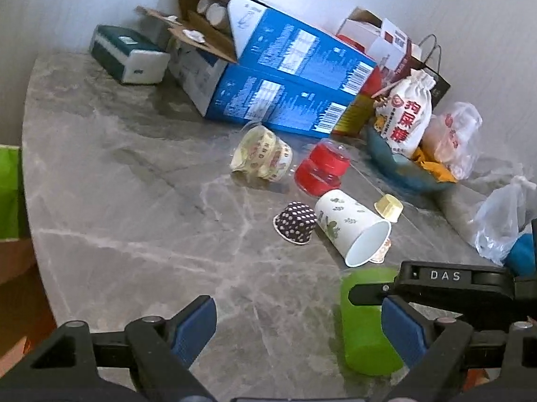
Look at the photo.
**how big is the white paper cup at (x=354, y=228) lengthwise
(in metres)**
0.092m.

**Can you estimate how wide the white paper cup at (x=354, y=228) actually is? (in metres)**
0.058m.

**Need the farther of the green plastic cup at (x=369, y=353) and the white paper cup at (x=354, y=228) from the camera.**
The white paper cup.

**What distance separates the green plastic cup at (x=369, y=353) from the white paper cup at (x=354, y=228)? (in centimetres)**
16.1cm.

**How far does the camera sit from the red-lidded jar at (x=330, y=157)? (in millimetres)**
489mm.

